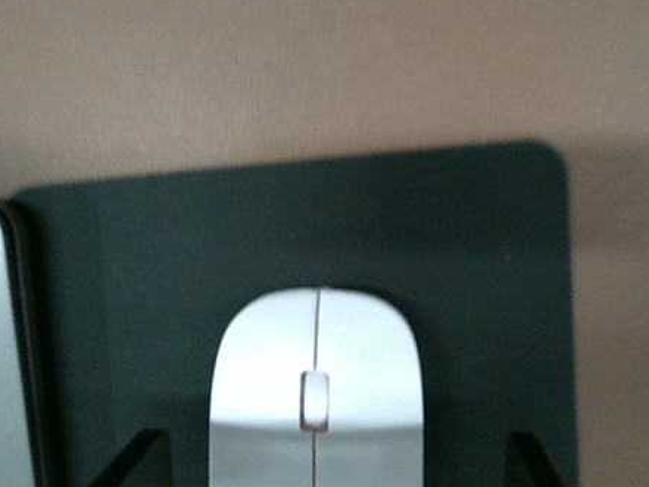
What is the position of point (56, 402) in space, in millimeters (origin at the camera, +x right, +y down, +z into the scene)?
(-79, 47, 176)

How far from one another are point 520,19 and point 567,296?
0.077 m

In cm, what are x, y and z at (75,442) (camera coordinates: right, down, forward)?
(-7.4, 6.0, 17.7)

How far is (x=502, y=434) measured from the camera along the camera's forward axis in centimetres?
16.4

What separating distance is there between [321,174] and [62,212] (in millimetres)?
74

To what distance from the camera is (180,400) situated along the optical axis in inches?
6.77

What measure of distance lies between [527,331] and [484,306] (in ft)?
0.047

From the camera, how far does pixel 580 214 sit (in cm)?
15.4

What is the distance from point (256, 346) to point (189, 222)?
0.131ft

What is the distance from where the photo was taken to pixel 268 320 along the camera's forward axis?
0.156 m

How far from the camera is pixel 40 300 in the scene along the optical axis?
17.2cm

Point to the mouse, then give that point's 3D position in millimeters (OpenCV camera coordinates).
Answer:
[318, 440], at (-1, 52, 151)

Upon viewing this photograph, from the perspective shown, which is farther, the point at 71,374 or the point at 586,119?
the point at 71,374

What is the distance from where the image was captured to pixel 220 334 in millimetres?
168

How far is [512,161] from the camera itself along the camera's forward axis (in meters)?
0.153

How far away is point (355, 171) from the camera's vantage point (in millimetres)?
158
